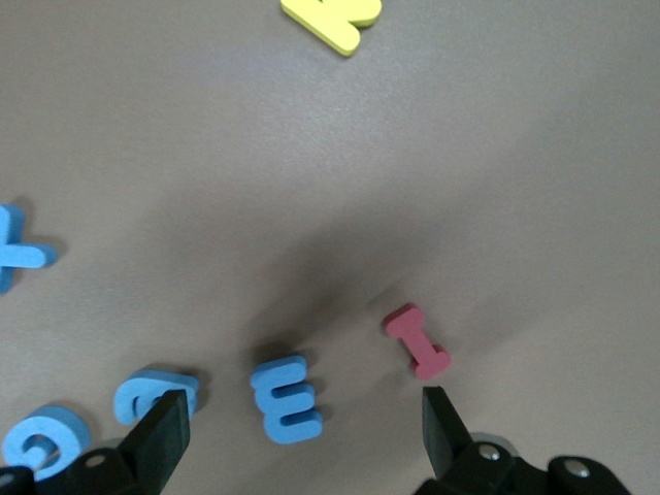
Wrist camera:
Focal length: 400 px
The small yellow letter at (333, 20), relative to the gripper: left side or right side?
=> Right.
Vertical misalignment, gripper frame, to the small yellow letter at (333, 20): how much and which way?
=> Up 144 millimetres.
